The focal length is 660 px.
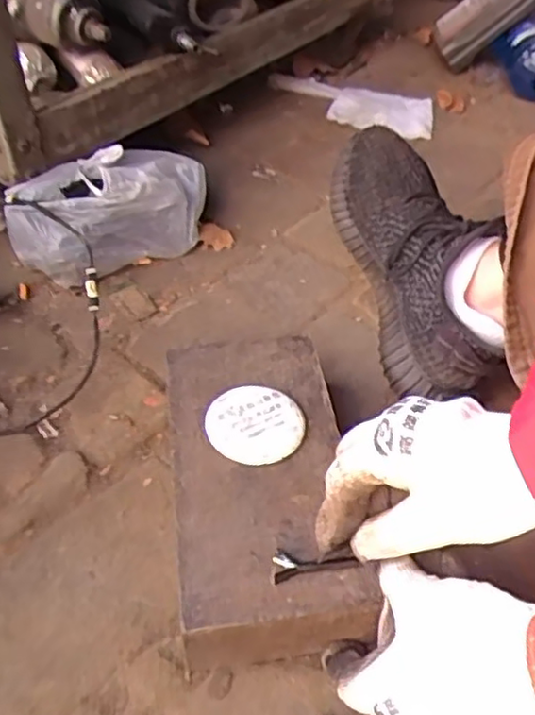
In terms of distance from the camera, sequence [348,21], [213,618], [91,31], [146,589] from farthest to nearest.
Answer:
[348,21] > [91,31] > [146,589] > [213,618]

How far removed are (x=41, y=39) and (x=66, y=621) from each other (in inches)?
20.96

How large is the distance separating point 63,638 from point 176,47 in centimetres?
55.7

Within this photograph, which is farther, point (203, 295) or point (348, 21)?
point (348, 21)

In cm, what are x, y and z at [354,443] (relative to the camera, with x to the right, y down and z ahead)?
(4.9, 4.8, 37.1)

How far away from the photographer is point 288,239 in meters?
0.71

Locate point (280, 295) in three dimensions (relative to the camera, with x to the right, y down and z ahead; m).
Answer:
(0.013, -0.062, 0.654)

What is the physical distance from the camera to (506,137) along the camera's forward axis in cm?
90.2

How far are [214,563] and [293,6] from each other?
28.48 inches

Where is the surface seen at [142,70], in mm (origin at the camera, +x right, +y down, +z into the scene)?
(-125, -286, 653)

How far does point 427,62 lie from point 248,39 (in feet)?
1.49

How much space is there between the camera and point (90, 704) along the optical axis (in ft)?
1.29

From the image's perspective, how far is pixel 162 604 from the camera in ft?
1.44

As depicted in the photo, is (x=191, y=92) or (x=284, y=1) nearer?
(x=191, y=92)

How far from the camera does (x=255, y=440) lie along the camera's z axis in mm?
448

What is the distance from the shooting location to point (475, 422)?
13.45 inches

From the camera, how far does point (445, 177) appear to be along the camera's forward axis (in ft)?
2.69

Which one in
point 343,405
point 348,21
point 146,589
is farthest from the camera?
point 348,21

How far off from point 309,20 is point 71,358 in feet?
1.85

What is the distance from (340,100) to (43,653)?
2.603 feet

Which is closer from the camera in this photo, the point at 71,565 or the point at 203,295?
the point at 71,565

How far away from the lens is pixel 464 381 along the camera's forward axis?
0.52m

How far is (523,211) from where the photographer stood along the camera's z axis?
0.46m
